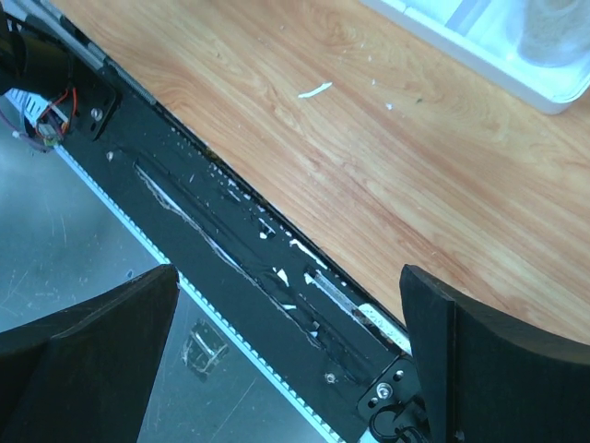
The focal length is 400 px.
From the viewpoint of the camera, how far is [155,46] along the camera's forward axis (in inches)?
17.45

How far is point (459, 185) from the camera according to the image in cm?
31.6

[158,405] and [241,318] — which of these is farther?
[158,405]

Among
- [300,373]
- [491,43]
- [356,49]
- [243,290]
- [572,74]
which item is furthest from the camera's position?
[243,290]

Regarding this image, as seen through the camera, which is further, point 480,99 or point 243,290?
point 243,290

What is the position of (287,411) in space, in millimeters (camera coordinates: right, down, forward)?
(-7, 185, 387)

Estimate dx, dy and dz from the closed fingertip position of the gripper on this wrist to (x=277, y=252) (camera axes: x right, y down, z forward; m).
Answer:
(-0.015, 0.011, 0.239)

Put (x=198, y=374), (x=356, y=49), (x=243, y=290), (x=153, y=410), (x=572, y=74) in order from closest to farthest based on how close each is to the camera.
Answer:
1. (x=572, y=74)
2. (x=356, y=49)
3. (x=243, y=290)
4. (x=198, y=374)
5. (x=153, y=410)

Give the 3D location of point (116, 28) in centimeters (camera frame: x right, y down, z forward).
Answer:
(-21.0, -22.8, 46.7)

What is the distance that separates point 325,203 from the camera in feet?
1.197

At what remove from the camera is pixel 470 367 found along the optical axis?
0.086m

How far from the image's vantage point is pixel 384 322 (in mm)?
347

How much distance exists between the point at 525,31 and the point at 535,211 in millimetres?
128

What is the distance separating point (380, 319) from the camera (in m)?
0.348

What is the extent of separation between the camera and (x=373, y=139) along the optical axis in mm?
344

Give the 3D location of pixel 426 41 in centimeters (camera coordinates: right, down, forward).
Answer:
(10.8, -14.7, 31.8)

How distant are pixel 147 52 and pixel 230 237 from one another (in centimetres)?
23.5

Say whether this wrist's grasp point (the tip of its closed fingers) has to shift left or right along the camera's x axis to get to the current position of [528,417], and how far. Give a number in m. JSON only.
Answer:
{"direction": "right", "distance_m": 0.041}

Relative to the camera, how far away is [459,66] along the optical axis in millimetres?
314

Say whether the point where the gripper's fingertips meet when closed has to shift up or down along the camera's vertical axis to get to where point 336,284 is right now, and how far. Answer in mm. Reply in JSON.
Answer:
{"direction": "down", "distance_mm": 39}

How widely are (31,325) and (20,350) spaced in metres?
0.022

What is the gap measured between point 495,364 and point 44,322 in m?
0.096

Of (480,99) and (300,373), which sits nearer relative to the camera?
(480,99)

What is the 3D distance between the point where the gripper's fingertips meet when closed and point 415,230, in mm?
211

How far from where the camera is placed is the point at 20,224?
54.8 centimetres

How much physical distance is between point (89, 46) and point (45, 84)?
7.5 centimetres

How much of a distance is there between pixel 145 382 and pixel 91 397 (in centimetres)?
3.0
